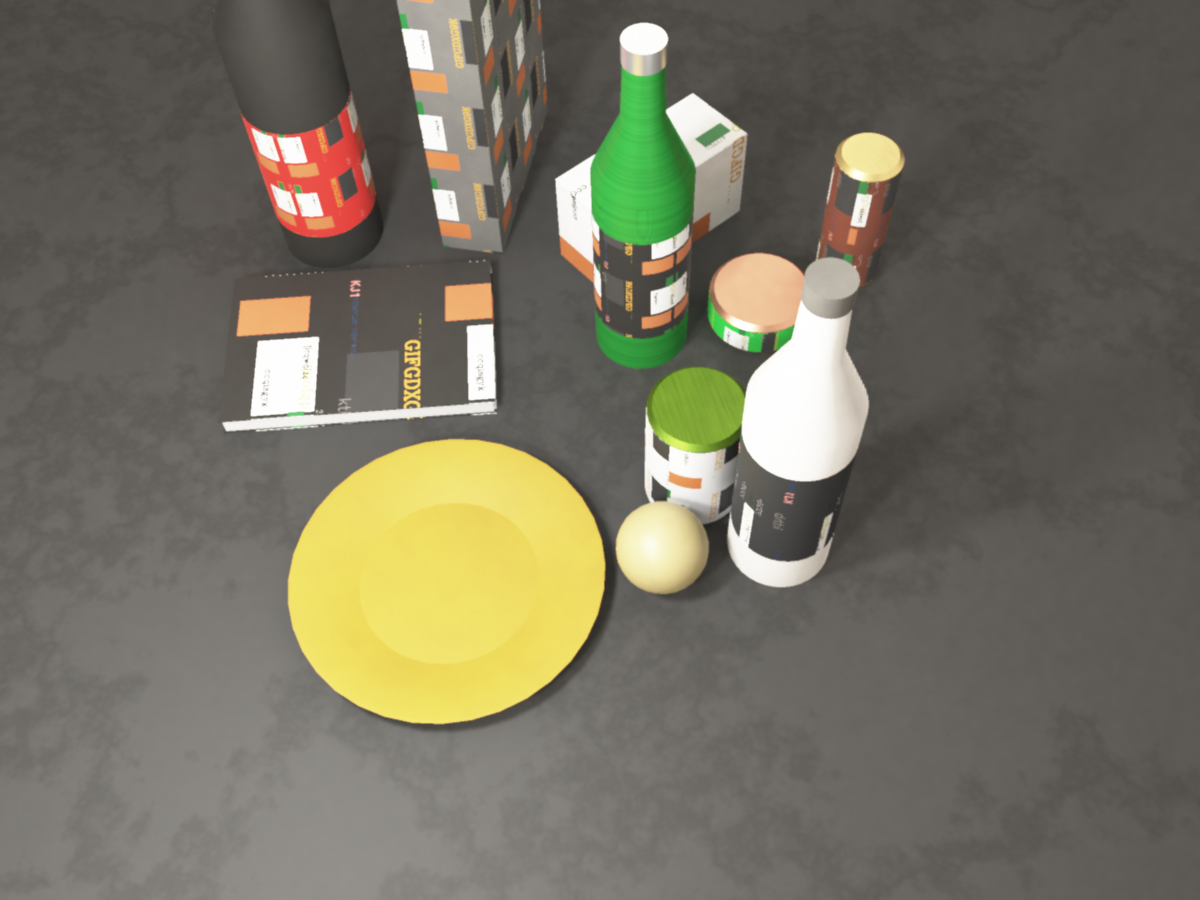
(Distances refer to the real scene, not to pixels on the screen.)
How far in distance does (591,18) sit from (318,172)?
16.08 inches

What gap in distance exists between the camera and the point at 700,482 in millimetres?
879

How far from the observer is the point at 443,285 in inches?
41.34

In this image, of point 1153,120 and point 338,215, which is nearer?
point 338,215

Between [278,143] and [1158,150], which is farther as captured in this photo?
[1158,150]

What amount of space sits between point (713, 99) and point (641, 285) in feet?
1.14

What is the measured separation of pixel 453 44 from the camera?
902 millimetres

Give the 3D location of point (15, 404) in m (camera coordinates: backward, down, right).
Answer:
(-1.013, -0.037, -0.480)

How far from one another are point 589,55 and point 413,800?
0.76 m

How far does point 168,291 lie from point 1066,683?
0.79 m

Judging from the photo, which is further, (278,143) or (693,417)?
(278,143)

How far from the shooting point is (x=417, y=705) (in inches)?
33.38

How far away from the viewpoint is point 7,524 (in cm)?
95.1

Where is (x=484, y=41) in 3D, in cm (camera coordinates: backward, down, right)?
(-92.2, -30.6, -8.6)

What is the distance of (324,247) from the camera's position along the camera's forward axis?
1.06m

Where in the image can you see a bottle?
(799, 437)

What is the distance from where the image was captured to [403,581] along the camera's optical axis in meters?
0.91

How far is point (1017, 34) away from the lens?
1.23 meters
